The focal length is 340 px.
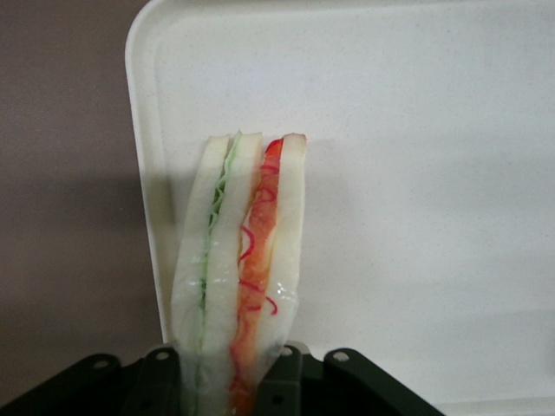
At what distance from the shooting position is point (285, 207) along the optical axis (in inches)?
5.72

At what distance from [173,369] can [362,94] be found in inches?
6.28

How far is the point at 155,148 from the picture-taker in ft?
0.61

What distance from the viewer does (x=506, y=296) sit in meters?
0.21

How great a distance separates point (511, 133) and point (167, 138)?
0.19 meters

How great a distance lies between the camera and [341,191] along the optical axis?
0.19 m

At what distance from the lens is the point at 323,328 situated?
206mm

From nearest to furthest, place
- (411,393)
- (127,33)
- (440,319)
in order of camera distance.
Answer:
(411,393)
(127,33)
(440,319)

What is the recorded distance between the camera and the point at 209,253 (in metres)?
0.13

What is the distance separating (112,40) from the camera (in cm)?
17.9

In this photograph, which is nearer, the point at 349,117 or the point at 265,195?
the point at 265,195

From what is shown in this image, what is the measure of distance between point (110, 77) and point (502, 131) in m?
0.22

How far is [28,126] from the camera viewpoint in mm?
186

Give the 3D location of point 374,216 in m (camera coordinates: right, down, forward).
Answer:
(0.055, 0.002, 0.195)

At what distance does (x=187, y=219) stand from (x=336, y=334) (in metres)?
0.12

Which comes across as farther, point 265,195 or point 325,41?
point 325,41

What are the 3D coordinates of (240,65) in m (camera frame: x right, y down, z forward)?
(-0.021, -0.079, 0.180)

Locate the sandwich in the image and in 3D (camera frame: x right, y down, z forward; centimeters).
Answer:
(244,269), at (-1.3, 2.2, 12.7)
